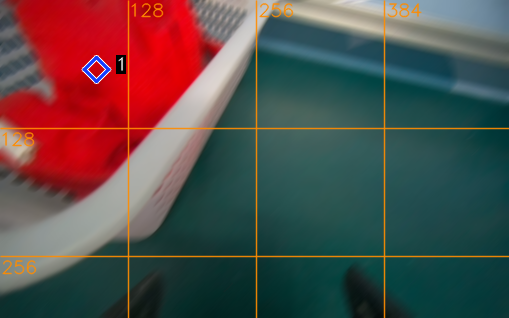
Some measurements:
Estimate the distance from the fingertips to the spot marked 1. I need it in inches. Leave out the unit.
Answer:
5.9
